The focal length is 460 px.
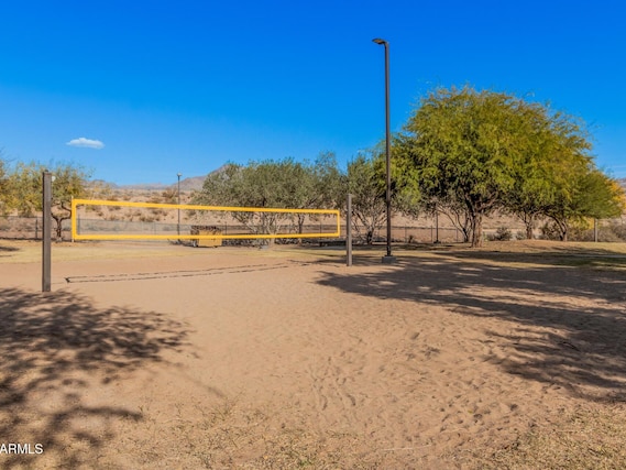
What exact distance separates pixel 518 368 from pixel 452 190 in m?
22.5

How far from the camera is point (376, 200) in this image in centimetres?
4055

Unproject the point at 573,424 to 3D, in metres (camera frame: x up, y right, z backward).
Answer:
(-1.52, 2.10, -3.68)

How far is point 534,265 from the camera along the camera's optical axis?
17.8 m

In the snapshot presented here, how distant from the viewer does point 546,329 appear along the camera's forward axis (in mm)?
6943

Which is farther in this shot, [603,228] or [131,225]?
[131,225]

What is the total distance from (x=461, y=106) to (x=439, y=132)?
2.65 meters

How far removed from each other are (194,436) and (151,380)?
148 cm

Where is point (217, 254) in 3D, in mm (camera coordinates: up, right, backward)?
(-1117, -5391, -25969)

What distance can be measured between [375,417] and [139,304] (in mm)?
6700

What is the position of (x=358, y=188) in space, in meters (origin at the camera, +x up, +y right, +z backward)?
(4.10, 4.01, -40.81)

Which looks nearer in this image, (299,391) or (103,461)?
(103,461)

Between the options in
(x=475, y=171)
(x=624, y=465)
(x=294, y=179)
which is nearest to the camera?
(x=624, y=465)

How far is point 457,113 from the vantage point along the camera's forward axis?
24.8 metres

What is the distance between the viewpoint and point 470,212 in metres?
27.5

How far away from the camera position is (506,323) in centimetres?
746

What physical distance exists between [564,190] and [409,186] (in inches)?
352

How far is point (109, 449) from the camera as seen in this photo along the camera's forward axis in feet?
11.1

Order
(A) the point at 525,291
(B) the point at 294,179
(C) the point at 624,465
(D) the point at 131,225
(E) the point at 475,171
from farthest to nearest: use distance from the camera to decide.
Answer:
(D) the point at 131,225 > (B) the point at 294,179 > (E) the point at 475,171 > (A) the point at 525,291 > (C) the point at 624,465

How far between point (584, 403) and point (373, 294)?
6801 mm

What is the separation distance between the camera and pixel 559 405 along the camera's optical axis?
4.09 meters

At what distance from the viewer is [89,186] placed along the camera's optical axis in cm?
3998

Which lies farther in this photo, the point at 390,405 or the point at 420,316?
the point at 420,316
